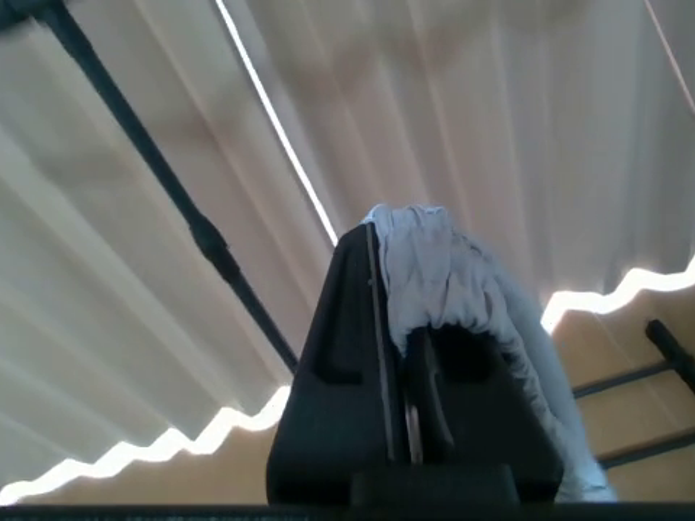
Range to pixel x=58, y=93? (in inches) Approx. 28.1in.
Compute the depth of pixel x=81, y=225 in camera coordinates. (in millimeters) Approx. 867mm.
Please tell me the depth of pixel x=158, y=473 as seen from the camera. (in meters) Approx. 1.277m.
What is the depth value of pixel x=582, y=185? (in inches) Approx. 38.0in.
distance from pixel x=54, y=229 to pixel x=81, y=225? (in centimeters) Approx. 5.4cm.
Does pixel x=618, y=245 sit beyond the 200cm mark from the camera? No.
